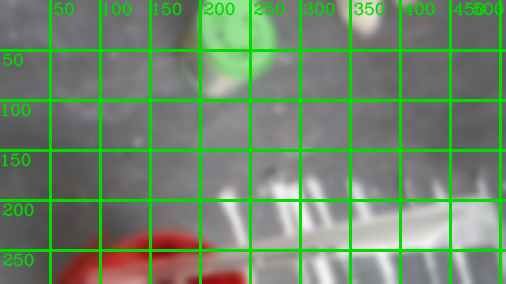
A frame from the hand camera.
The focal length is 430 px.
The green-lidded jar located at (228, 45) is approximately 6.6 centimeters in width.
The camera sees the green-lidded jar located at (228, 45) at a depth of 32.1 centimeters.
